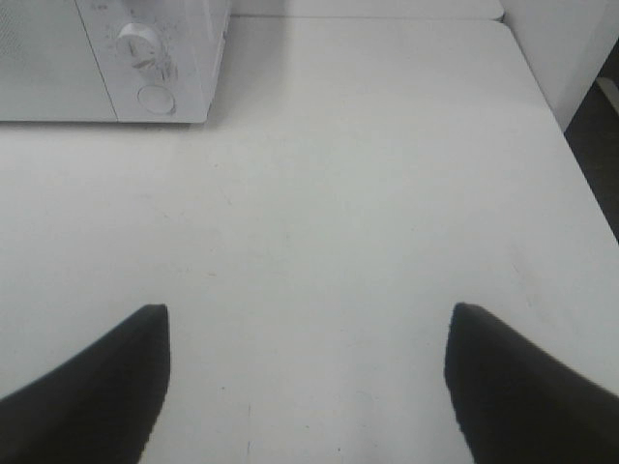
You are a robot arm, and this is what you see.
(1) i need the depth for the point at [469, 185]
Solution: Approximately 485 millimetres
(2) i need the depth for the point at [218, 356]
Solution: Approximately 369 millimetres
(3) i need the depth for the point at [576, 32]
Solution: Approximately 523 millimetres
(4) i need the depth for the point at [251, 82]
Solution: Approximately 585 millimetres
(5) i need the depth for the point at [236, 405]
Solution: Approximately 346 millimetres
